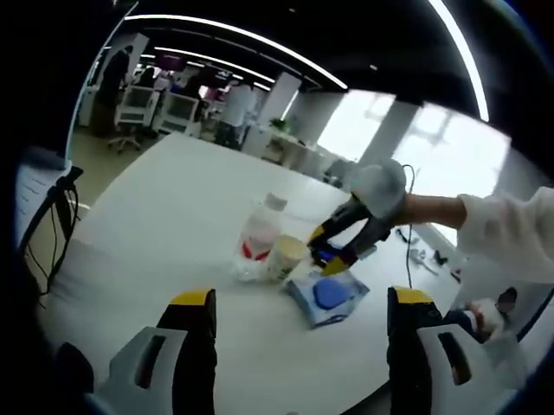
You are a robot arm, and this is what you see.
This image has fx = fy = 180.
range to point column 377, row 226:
0.25 meters.
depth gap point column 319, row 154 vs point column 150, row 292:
3.16 meters.
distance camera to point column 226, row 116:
2.23 meters.
